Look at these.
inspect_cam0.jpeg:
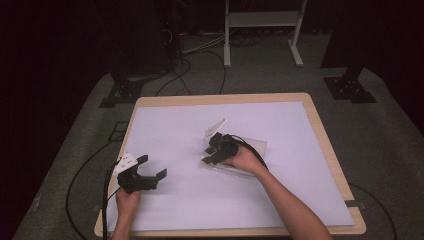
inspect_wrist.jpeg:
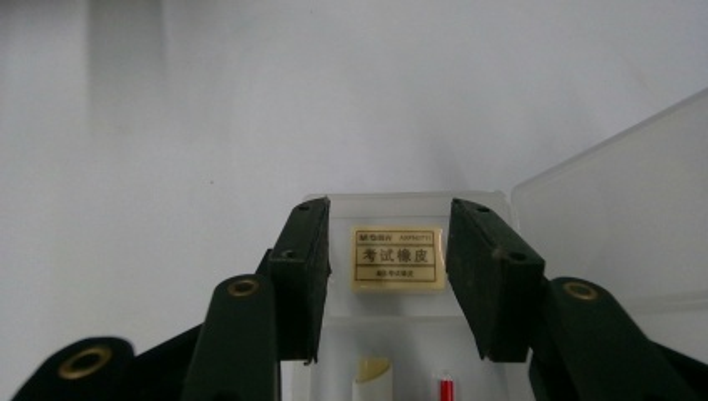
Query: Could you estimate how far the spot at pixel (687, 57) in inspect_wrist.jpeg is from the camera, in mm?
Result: 167 millimetres
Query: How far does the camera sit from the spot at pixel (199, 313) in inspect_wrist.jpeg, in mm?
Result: 136 millimetres
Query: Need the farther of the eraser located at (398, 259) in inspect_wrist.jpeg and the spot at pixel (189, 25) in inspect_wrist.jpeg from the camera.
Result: The spot at pixel (189, 25) in inspect_wrist.jpeg
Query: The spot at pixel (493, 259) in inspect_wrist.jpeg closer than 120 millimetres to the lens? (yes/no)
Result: Yes
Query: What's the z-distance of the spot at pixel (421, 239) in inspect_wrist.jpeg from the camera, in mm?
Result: 113 millimetres
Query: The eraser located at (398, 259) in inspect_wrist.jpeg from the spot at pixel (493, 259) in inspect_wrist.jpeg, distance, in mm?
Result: 51 millimetres
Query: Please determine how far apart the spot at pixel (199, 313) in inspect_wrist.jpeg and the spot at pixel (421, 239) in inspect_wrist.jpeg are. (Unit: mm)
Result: 87 millimetres
